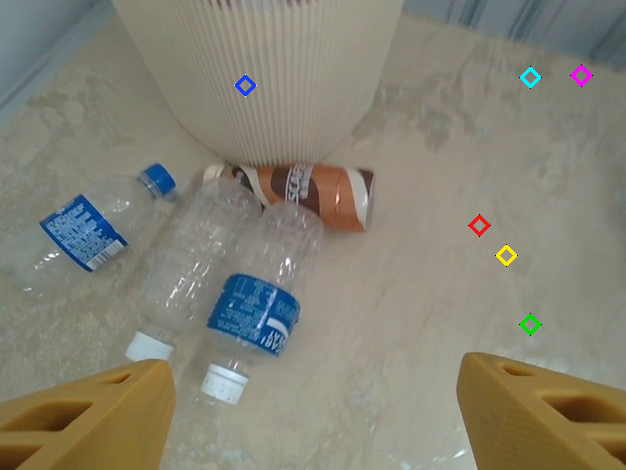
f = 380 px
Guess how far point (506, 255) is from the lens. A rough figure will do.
about 37 cm
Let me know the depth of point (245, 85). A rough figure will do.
about 28 cm
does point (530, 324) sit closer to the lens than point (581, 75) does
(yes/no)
yes
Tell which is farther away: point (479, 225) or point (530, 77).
point (530, 77)
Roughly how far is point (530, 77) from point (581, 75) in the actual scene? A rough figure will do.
about 7 cm
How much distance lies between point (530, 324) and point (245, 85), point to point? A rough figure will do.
about 32 cm
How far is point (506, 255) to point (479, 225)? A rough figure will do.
about 4 cm
